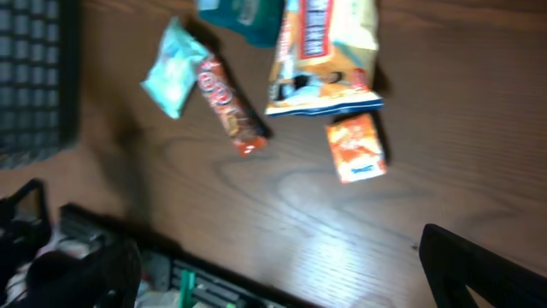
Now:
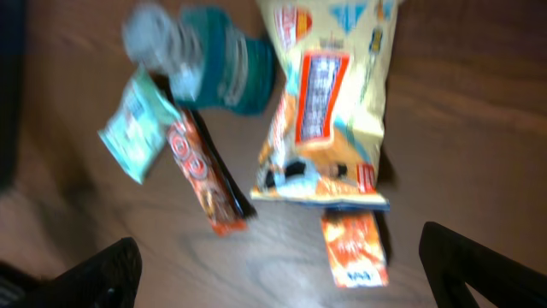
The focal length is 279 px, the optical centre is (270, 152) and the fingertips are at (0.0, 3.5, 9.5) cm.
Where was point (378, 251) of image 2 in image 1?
[374, 144]
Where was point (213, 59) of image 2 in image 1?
out of view
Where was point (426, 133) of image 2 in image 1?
[415, 42]
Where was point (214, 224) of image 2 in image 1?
[237, 143]
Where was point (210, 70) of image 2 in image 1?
out of view
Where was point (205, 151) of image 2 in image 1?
[229, 83]
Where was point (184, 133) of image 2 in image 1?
[210, 67]
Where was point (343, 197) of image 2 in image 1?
[342, 98]
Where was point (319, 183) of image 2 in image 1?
[321, 90]
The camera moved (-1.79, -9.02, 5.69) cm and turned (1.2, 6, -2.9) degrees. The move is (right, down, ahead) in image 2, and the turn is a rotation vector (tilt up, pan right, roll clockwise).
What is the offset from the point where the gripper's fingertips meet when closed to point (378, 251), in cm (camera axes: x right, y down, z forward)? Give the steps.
Same point in image 1: (374, 144)
Lens distortion: small
Without the rotation = (374, 144) rotated by (-1.2, -6, 2.9) degrees = (342, 154)
Shift in y = 154 - 251 = -97 px
Pixels from centre = 154 - 152 = 2 px
Depth = (focal length × move down - pixels from centre × move ahead) / shift = (279 × (-9.02) - 2 × 5.69) / (-97) = (-2516.58 - 11.38) / (-97) = -2527.96 / (-97) = 26.1 cm
Right of the camera = (x - centre x) × depth / focal length = (378 - 270) × 26.1 / 279 = 10.1 cm
Down from the camera = (y - centre y) × depth / focal length = (251 - 152) × 26.1 / 279 = 9.3 cm
Offset = (right, down, depth) - fingertips = (10.1, 9.3, 26.1) - (0.0, 3.5, 9.5) = (10.1, 5.8, 16.6) cm
Between the fingers? no
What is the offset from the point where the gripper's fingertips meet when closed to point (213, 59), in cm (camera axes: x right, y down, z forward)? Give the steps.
Same point in image 1: out of view, so can't triangulate
Depth by eye ≈ 18.4 cm
Right of the camera = (x - centre x) × depth / focal length = (213 - 270) × 18.4 / 279 = -3.8 cm
Down from the camera = (y - centre y) × depth / focal length = (59 - 152) × 18.4 / 279 = -6.1 cm
Offset = (right, down, depth) - fingertips = (-3.8, -6.1, 18.4) - (0.0, 3.5, 9.5) = (-3.8, -9.6, 8.9) cm
Between the fingers? no
